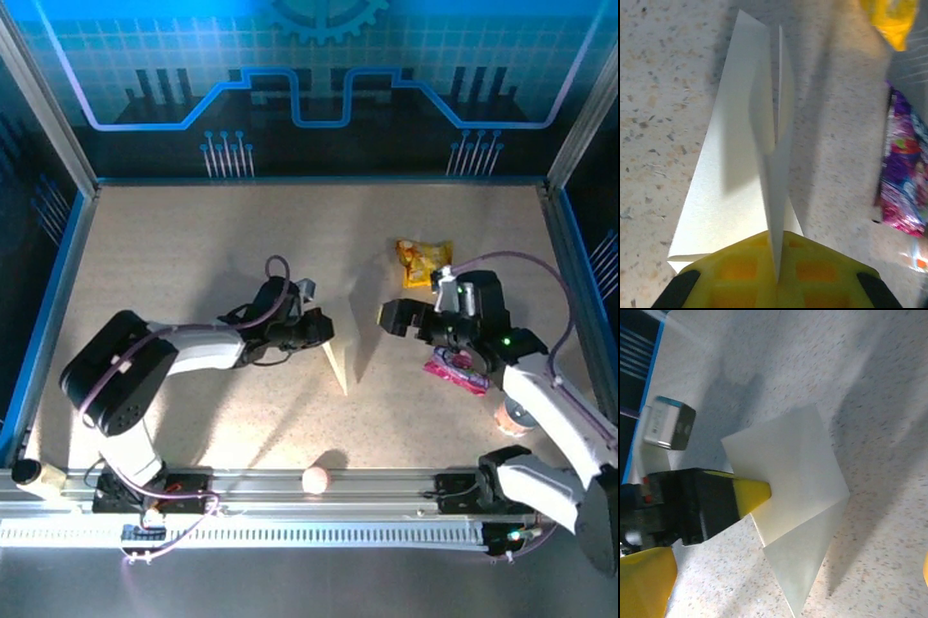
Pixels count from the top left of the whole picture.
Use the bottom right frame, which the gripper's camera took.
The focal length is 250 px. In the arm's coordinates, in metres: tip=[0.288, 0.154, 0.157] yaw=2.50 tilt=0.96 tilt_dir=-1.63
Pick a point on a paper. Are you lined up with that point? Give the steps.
Paper: at (794, 465)
Spot straight below the gripper: (909, 549)
Offset right in the picture ≈ -0.082 m
Offset up in the picture ≈ 0.078 m
Picture right, in the arm's axes = (cos(yaw), sin(yaw)) = (cos(2.50), sin(2.50)) = (-0.801, 0.598)
Picture up, in the arm's axes = (-sin(yaw), cos(yaw)) = (-0.598, -0.801)
Move = offset right × picture right + offset up × picture up = -0.082 × (-0.801, 0.598) + 0.078 × (-0.598, -0.801) = (0.019, -0.112) m
Goal = tip + move = (0.288, 0.154) + (0.019, -0.112) = (0.307, 0.042) m
Length of the move = √(0.019² + (-0.112)²) = 0.114 m
Lined up (within 0.02 m)? 0.114 ≥ 0.02, so no
